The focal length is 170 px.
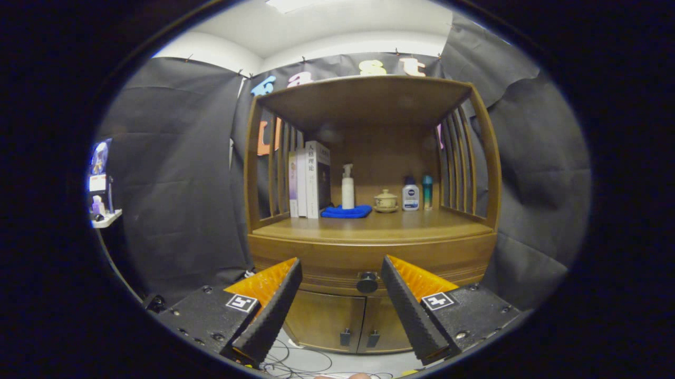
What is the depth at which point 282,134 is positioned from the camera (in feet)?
1.555

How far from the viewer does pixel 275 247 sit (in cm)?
30.6

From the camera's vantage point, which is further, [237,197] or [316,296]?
[237,197]

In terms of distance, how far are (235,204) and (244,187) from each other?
2.673 feet

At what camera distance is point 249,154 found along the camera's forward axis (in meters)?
0.336

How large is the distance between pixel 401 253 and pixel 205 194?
1.057 metres

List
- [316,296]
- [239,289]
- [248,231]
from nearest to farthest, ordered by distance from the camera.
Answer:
[239,289] → [316,296] → [248,231]

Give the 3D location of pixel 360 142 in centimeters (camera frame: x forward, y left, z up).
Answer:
(61.6, -6.9, 21.4)

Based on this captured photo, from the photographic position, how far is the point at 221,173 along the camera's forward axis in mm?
893

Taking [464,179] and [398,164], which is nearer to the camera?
[464,179]

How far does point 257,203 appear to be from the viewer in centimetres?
35.5

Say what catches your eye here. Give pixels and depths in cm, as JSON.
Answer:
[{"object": "drawer", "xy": [326, 266], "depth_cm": 28.8}, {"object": "countertop", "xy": [379, 226], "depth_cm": 38.2}, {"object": "slim teal bottle", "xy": [426, 192], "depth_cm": 56.2}, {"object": "wooden cabinet", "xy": [372, 248], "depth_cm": 27.0}, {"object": "white pump bottle", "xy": [348, 188], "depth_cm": 59.2}, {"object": "folded blue cloth", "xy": [346, 212], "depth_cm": 49.7}]

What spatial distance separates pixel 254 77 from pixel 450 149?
5.603 feet

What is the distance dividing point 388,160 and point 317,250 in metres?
0.456

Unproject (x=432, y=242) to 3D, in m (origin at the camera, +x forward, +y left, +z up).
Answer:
(0.253, -0.157, -0.100)

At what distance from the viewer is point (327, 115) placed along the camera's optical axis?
1.613 feet

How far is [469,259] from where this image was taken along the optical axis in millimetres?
234

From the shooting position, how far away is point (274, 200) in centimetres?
44.8
